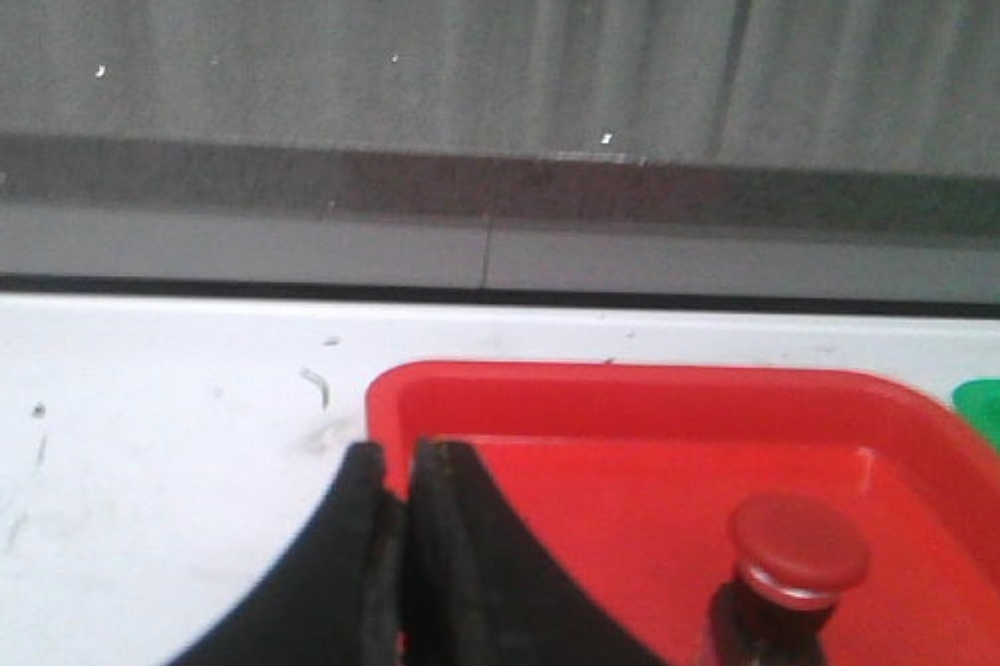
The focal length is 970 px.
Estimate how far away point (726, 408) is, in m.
0.45
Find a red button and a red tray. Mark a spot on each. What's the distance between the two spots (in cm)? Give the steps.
Red button: at (804, 553), depth ≈ 27.3 cm
Red tray: at (623, 464), depth ≈ 43.2 cm
Gap across the image ≈ 1.6 cm
Depth gap = 43.2 − 27.3 = 15.9 cm
Total distance = √(gap across the image² + depth gap²) = √(1.6² + 15.9²) = 16.0 cm
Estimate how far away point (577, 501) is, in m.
0.41
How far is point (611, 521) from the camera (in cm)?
39.7
